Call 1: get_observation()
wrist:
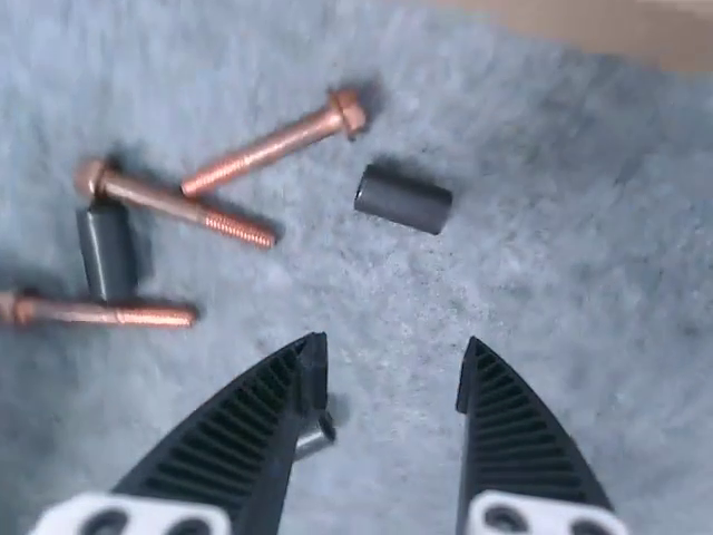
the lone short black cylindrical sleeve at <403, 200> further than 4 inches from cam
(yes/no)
yes

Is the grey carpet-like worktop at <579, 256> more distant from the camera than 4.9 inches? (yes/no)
yes

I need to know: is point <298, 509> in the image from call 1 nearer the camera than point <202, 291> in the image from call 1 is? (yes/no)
no

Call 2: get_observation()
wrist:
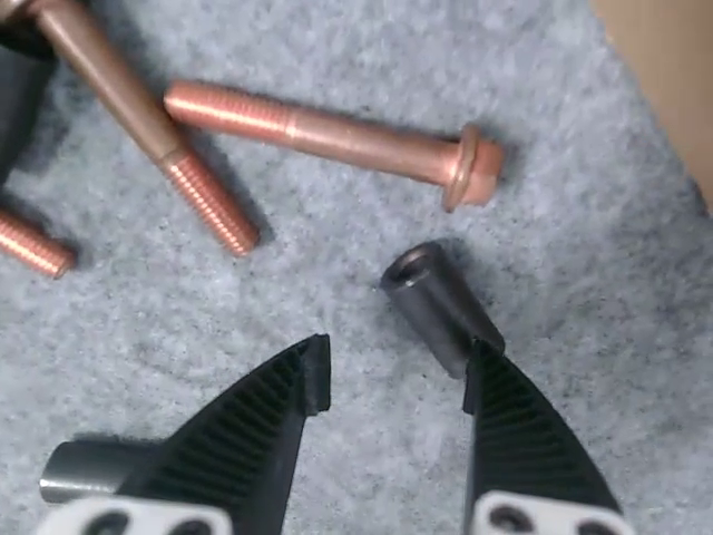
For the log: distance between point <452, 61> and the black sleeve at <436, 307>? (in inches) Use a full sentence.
The real-world distance between point <452, 61> and the black sleeve at <436, 307> is approximately 2.2 inches.

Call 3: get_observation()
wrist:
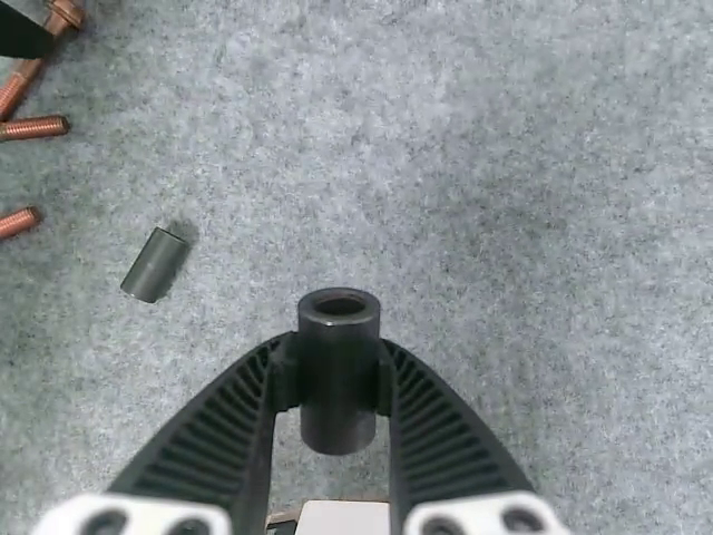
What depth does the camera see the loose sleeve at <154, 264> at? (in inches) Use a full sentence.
The scene depth at the loose sleeve at <154, 264> is 9.5 inches.

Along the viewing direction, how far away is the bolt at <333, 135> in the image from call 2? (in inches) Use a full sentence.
The bolt at <333, 135> in the image from call 2 lies at roughly 4.4 inches from the camera.

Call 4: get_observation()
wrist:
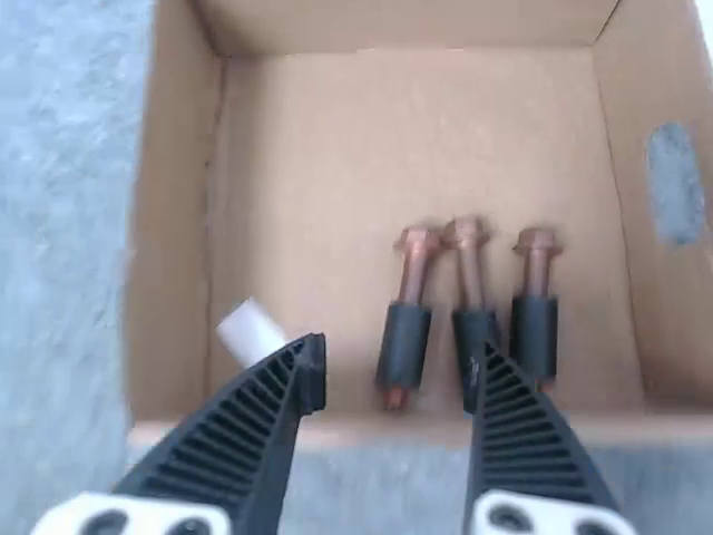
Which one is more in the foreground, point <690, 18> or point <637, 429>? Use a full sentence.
Between point <637, 429> and point <690, 18>, the nearer to the camera turns out to be point <637, 429>.

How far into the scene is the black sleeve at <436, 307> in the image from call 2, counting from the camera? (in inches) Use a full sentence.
Relative to the camera, the black sleeve at <436, 307> in the image from call 2 sits at a depth of 4.8 inches.

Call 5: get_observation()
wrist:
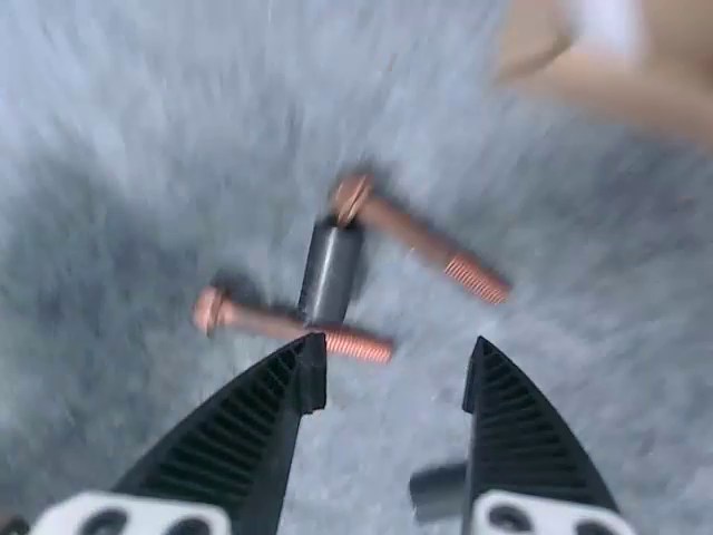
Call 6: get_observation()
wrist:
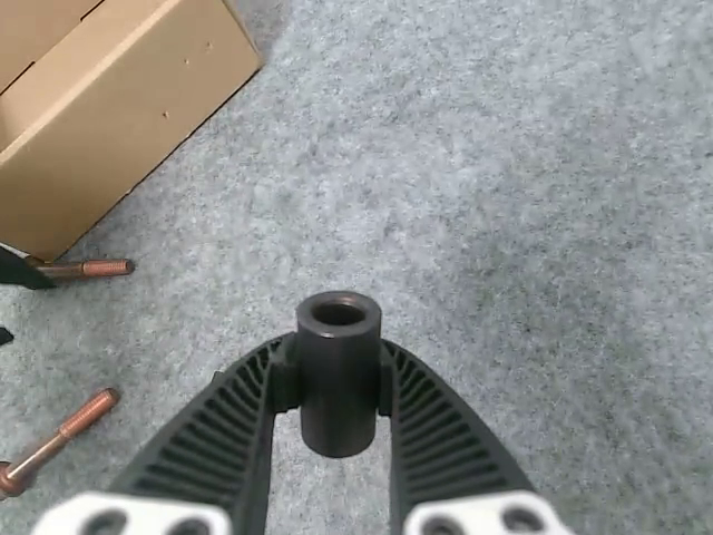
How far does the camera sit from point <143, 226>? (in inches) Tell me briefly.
The camera is separated from point <143, 226> by 12.0 inches.

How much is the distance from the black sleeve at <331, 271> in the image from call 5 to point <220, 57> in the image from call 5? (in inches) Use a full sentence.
The direct distance between the black sleeve at <331, 271> in the image from call 5 and point <220, 57> in the image from call 5 works out to 3.1 inches.

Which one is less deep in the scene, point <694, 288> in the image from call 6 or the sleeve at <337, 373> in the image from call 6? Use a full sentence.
Of point <694, 288> in the image from call 6 and the sleeve at <337, 373> in the image from call 6, the camera is closer to the sleeve at <337, 373> in the image from call 6.

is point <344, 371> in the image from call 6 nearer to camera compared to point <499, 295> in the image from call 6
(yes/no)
yes

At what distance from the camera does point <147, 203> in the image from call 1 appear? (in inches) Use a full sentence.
Point <147, 203> in the image from call 1 lies at roughly 7.4 inches from the camera.

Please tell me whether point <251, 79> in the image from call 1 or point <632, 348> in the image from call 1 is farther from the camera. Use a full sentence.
Of the two, point <251, 79> in the image from call 1 and point <632, 348> in the image from call 1, the farther is point <632, 348> in the image from call 1.

